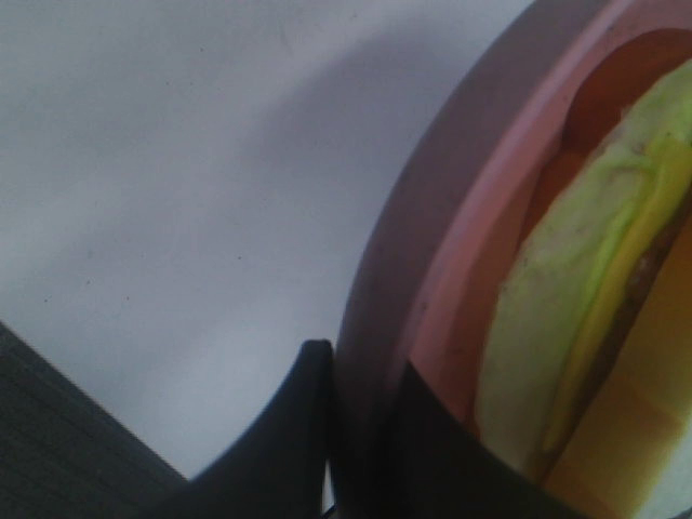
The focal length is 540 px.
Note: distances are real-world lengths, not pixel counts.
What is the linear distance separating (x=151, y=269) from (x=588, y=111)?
0.201 meters

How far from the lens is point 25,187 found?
212 millimetres

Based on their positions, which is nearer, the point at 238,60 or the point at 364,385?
the point at 364,385

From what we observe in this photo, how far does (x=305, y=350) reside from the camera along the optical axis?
10.9 cm

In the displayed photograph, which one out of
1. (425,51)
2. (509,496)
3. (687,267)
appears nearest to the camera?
(509,496)

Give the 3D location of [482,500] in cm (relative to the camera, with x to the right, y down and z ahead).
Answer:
(1.6, 3.0, 6.3)

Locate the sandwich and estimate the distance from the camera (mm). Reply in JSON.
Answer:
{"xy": [584, 325], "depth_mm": 124}

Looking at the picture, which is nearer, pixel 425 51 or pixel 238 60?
pixel 238 60

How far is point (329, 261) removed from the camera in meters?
0.312

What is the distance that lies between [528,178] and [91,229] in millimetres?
186

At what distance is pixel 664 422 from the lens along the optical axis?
0.386 ft

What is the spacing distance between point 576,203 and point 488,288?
2.7 centimetres

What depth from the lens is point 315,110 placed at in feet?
0.888

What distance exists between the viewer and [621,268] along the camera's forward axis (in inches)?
4.79

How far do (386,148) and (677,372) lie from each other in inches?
8.27

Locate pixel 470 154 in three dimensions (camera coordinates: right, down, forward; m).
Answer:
(0.018, -0.012, 0.079)

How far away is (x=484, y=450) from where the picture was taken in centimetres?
7.6

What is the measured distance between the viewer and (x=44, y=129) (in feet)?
0.684
